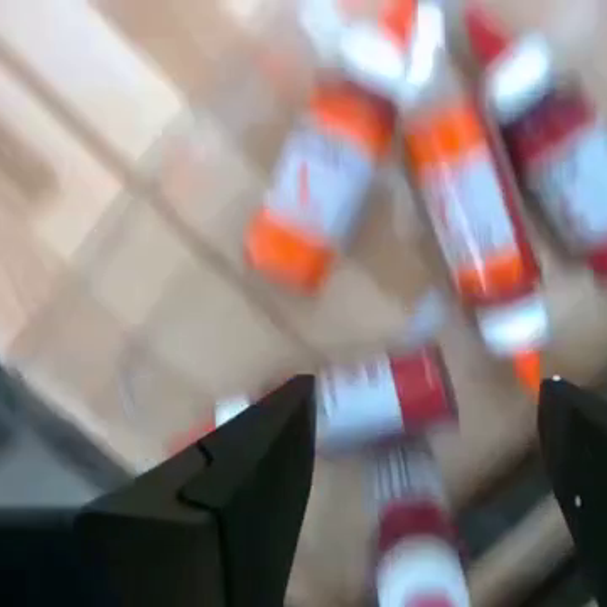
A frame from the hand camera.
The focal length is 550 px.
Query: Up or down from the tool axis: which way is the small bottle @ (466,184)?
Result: up
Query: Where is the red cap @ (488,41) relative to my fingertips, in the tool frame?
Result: right by 3.0 cm, up by 7.7 cm and forward by 13.3 cm
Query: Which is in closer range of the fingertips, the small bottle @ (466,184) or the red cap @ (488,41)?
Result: the small bottle
